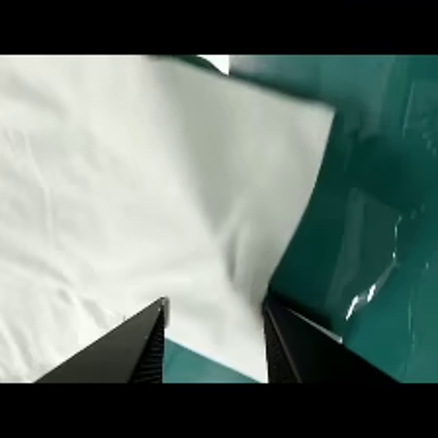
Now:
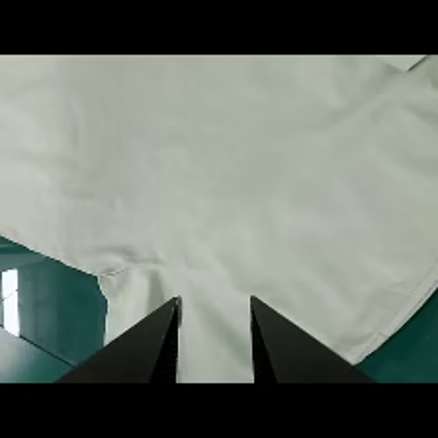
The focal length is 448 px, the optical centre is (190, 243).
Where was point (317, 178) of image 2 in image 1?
[237, 303]
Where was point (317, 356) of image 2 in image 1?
on the gripper
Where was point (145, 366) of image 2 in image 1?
on the gripper
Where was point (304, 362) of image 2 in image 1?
on the gripper
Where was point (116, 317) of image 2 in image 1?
out of view
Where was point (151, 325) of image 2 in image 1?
on the gripper
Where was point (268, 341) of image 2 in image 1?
on the gripper
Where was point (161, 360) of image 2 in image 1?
on the gripper
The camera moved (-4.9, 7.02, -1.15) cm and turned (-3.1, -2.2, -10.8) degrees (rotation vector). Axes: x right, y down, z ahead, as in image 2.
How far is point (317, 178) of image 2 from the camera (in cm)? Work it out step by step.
Same point in image 1: (237, 303)
Lens distortion: small
Corrected for the turn = (237, 303) rotated by (3.1, 2.2, 10.8) degrees = (244, 288)
Parallax in y = 288 - 178 = 110 px
Pixels from centre = 288 - 243 = 45 px
Depth = (focal length * move down - pixels from centre * move ahead) / parallax = (448 * 7.02 - 45 * (-1.15)) / 110 = (3144.96 - (-51.75)) / 110 = 3196.71 / 110 = 29.1 cm
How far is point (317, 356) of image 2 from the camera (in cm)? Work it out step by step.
Same point in image 1: it moves with the camera, so can't triangulate
Depth by eye ~ 11.4 cm
